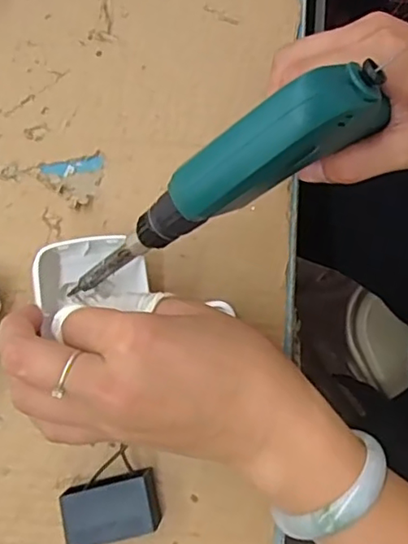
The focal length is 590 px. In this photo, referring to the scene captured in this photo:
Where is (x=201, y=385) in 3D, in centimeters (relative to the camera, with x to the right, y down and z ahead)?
(0.0, 4.6, 26.3)

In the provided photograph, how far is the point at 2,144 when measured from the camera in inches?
14.63

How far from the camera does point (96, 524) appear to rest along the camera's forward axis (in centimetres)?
34.2

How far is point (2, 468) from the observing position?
0.366 m

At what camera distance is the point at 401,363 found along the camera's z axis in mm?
579

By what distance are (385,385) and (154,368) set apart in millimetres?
417

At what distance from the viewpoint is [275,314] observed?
13.86 inches

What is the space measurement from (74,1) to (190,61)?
8.7cm

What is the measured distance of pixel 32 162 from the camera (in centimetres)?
37.0

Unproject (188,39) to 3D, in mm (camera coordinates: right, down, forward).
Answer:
(-10, -150, 359)

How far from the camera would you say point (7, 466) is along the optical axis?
14.41 inches

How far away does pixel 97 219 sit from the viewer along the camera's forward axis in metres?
0.365

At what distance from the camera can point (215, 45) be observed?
35.7 cm

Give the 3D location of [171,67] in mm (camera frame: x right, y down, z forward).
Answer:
(-21, -130, 360)
